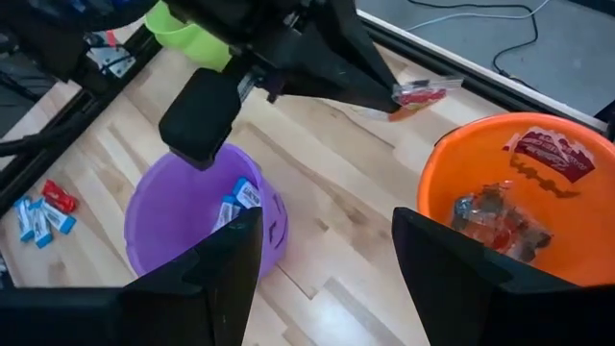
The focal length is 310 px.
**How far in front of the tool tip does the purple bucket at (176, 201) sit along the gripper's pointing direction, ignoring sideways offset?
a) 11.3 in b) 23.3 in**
a

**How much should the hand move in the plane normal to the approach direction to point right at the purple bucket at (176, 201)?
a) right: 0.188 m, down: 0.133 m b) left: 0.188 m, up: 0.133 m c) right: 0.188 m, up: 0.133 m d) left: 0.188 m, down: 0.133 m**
d

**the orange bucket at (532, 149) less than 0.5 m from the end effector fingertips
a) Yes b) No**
a

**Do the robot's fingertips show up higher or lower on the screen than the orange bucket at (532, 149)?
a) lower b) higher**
a

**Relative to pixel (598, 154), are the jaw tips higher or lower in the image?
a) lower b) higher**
a

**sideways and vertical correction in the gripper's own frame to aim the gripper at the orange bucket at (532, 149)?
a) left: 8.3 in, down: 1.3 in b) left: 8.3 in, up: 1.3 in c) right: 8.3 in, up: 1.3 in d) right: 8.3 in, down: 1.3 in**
d

